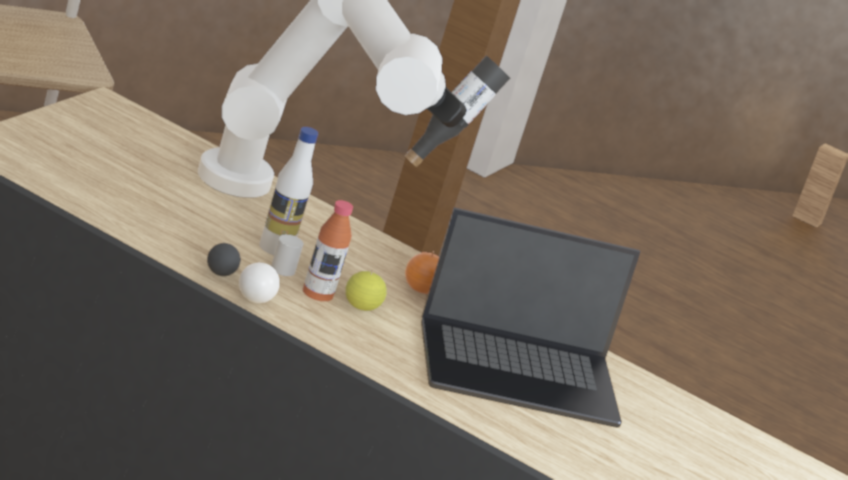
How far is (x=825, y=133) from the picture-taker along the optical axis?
753.3 cm

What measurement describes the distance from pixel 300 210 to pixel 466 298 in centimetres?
32.6

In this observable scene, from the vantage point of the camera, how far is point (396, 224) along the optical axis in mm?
5890

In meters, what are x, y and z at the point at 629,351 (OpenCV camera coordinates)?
(0.545, 0.296, 6.283)

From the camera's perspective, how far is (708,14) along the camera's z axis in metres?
7.146

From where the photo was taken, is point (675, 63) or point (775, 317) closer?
point (775, 317)

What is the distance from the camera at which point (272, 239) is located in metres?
4.092

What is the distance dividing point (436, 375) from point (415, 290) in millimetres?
294

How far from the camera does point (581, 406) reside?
12.812ft

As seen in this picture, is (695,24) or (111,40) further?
(695,24)

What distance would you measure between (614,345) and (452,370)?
244.4 cm

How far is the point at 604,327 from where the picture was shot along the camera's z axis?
13.341 feet

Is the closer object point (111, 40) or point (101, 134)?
point (101, 134)

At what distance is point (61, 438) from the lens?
3778 millimetres

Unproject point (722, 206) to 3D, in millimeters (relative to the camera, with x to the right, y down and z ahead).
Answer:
(927, -104, 7349)

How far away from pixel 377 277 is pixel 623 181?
3.387m

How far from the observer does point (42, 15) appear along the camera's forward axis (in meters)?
5.979
